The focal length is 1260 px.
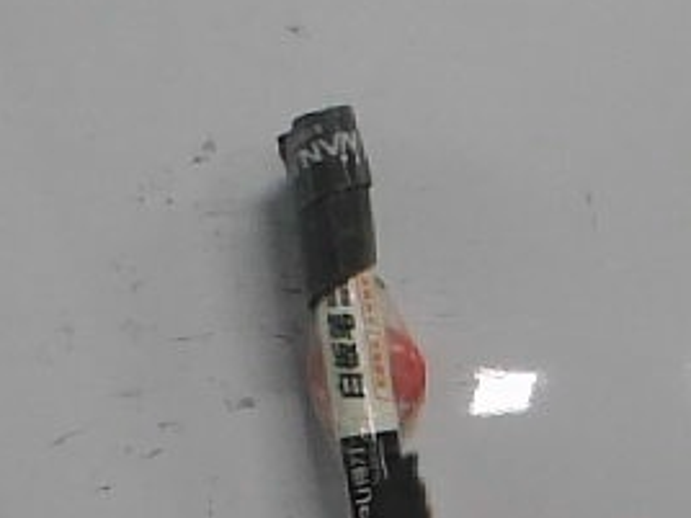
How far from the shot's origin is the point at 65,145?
0.342 meters

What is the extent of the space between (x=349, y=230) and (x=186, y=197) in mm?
55

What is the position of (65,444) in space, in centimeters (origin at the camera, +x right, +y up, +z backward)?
(-7.3, -4.8, -32.8)

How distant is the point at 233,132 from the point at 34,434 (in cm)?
9.5

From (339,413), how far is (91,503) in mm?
73

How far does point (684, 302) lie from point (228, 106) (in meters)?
0.131

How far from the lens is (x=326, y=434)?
0.321 metres

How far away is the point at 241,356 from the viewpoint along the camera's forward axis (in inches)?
13.01

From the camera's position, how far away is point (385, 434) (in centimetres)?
30.1

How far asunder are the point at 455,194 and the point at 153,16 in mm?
95

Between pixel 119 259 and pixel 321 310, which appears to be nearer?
pixel 321 310

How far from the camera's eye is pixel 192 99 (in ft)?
1.125

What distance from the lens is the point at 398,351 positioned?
0.312m

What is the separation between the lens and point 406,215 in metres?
0.335

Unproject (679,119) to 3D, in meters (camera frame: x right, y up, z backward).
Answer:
(0.088, 0.037, -0.336)

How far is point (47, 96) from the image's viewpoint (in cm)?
34.4

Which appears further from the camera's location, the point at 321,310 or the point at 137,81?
the point at 137,81

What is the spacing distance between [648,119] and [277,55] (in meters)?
0.100

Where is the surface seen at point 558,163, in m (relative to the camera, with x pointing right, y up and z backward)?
(0.056, 0.025, -0.336)

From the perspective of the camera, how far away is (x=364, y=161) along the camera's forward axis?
1.025ft

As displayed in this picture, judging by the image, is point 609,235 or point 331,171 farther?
point 609,235
